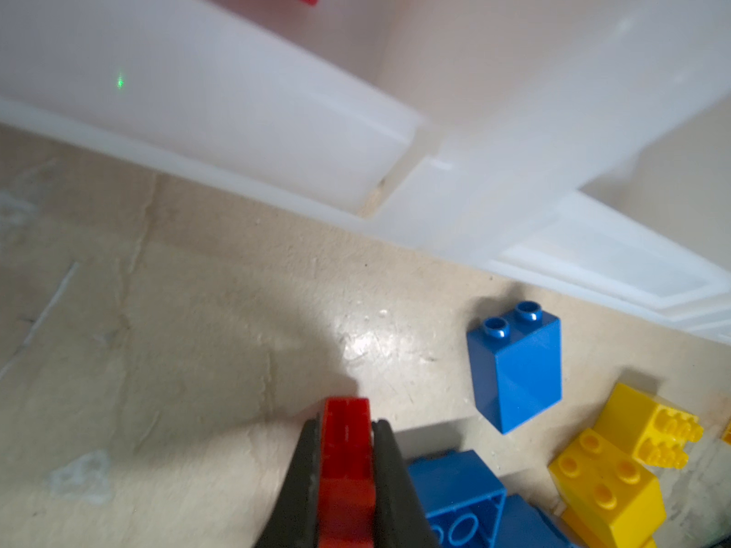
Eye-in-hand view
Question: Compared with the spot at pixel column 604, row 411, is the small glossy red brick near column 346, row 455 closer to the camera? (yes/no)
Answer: Yes.

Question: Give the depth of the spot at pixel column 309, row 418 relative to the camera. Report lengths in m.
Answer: 0.109 m.

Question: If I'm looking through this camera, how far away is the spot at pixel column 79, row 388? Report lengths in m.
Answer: 0.080 m.

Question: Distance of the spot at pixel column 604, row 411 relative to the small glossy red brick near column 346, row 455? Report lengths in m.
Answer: 0.171 m.

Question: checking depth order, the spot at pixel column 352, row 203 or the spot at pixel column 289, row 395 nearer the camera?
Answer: The spot at pixel column 352, row 203.

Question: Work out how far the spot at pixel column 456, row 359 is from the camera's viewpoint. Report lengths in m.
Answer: 0.130 m.

